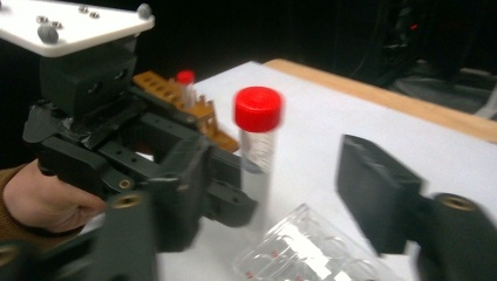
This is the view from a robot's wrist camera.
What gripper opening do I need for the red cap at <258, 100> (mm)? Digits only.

19

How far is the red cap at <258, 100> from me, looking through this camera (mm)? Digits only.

104

